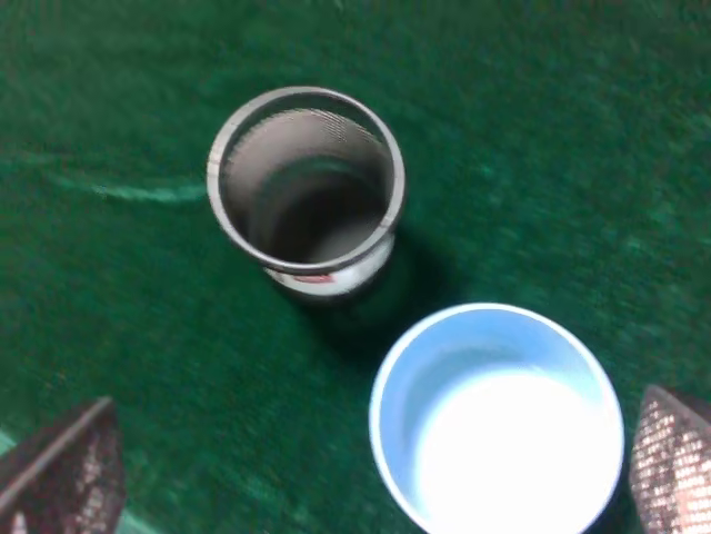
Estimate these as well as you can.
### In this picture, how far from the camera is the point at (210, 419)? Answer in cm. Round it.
37

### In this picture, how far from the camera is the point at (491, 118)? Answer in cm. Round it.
42

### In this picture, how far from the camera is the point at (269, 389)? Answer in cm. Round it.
38

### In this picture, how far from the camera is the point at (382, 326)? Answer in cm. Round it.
39

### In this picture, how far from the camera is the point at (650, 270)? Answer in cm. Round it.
39

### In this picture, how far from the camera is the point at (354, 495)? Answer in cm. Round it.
36

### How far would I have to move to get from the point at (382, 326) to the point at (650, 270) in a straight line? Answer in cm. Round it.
16

